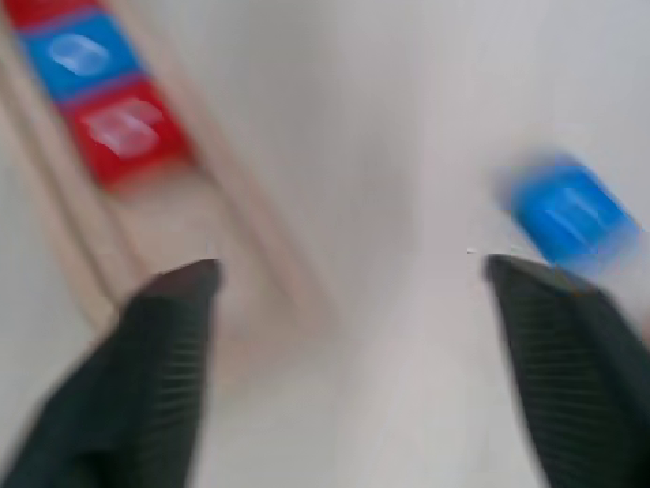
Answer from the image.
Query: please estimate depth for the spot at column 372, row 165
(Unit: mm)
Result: around 188 mm
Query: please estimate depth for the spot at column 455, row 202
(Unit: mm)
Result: around 185 mm
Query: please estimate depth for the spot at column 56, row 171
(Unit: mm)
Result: around 171 mm
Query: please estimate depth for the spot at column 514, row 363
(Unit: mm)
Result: around 94 mm
